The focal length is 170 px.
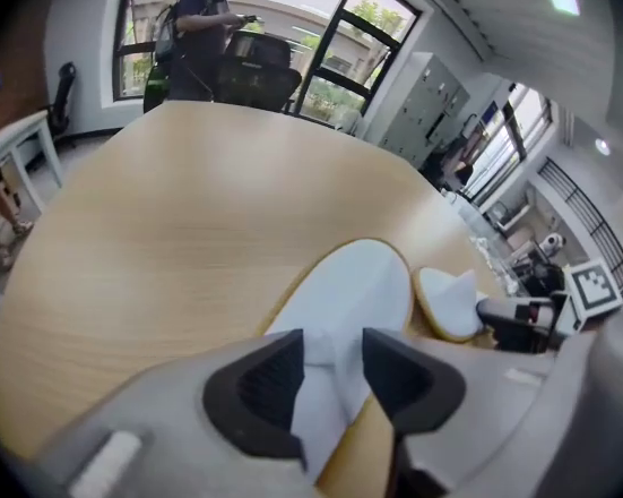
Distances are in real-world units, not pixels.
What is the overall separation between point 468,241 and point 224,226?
0.561 meters

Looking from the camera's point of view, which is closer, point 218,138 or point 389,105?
point 218,138

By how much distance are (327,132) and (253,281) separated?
549 millimetres

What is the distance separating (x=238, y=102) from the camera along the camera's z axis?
2.468 feet

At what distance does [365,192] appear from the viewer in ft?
0.927

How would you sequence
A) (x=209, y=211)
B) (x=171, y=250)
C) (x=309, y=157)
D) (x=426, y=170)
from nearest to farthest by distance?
(x=171, y=250), (x=209, y=211), (x=309, y=157), (x=426, y=170)

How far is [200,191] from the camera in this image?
6.25 inches

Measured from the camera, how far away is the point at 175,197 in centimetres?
14.3

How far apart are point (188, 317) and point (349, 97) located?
2866 mm

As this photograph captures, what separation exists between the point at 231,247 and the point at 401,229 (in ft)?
0.796

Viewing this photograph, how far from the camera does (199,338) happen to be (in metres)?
0.088

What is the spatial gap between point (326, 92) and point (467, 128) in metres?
2.274

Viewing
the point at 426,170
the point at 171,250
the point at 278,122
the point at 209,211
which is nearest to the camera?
the point at 171,250

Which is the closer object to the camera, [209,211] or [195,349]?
[195,349]

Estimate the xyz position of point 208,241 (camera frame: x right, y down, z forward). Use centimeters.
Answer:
(-8.4, -0.6, 12.9)

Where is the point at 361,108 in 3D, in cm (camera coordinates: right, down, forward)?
(68.6, -205.4, 198.8)

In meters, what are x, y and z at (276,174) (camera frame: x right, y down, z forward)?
(-0.049, -0.102, 0.223)

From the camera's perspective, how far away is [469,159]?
6.653 ft

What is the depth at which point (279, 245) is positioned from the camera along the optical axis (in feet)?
0.491

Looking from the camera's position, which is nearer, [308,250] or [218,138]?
[308,250]

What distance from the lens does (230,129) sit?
0.909 feet

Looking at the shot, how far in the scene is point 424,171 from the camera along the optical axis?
2.536 meters

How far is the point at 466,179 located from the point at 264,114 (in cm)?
405.6
